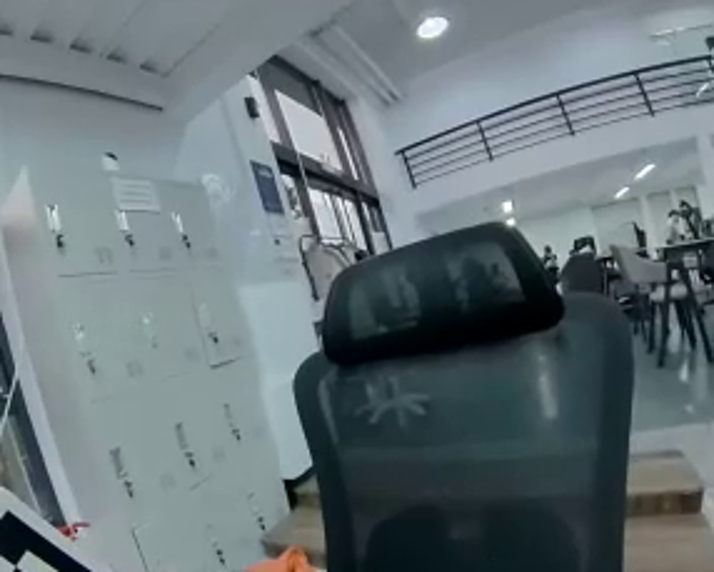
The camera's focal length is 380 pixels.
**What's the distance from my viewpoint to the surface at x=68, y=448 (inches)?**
Around 40.5 inches.

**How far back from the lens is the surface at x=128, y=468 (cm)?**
Its depth is about 99.7 centimetres.

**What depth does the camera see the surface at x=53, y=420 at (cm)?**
Maybe 106.5 centimetres.

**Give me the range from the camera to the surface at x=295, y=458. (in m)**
It's about 1.759 metres away.

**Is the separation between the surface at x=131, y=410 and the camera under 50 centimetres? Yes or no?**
no

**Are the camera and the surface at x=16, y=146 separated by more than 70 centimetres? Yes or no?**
yes

